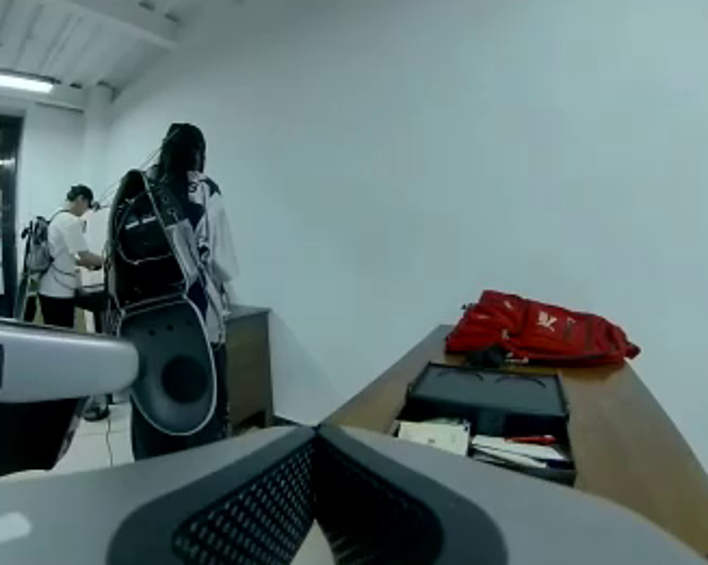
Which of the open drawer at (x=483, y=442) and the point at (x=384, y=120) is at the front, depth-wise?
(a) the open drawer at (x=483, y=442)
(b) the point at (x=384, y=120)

a

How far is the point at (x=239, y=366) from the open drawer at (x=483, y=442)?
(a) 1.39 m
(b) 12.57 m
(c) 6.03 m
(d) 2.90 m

a

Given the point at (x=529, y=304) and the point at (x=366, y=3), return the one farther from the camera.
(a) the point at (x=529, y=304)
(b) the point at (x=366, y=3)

b

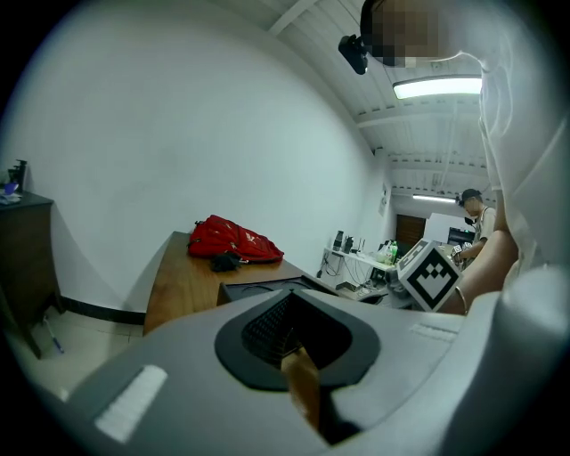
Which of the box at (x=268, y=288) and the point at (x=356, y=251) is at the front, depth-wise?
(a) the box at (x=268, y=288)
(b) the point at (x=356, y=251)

a

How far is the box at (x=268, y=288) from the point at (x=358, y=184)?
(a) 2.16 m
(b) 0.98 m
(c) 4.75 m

a

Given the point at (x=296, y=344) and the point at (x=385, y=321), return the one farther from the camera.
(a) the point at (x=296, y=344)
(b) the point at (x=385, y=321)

a

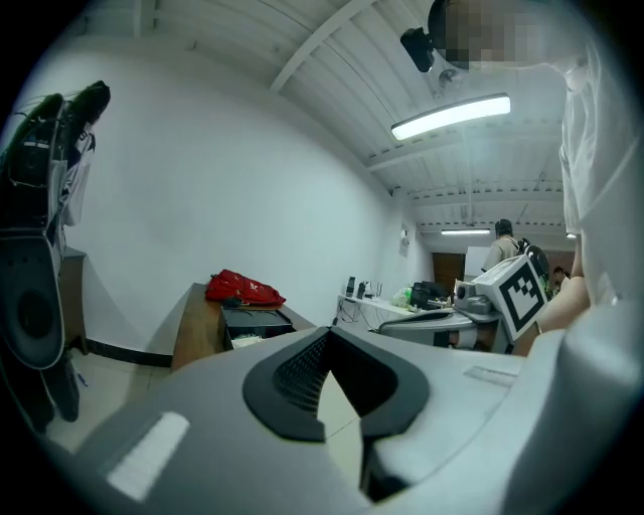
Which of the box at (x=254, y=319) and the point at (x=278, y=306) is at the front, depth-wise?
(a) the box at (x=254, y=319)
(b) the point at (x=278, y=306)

a

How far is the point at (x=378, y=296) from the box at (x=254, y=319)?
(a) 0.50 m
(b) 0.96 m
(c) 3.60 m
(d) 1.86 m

d

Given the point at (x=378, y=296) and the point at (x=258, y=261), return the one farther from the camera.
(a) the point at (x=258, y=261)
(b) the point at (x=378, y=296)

b

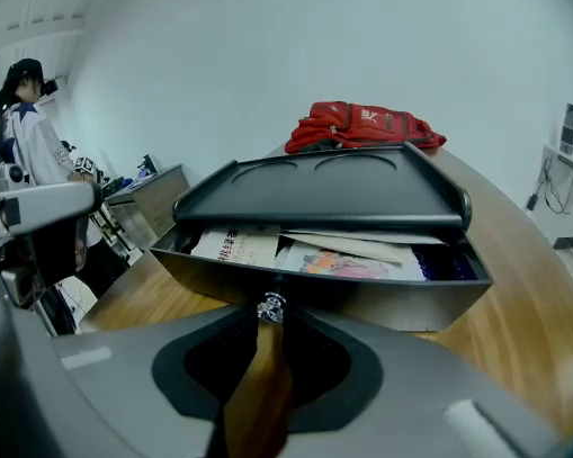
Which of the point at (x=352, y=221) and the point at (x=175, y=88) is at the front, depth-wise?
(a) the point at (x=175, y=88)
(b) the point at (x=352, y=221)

b

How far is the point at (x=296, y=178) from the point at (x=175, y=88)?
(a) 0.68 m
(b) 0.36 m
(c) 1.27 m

c

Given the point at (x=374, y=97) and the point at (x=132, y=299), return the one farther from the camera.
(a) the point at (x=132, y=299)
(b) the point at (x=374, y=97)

b

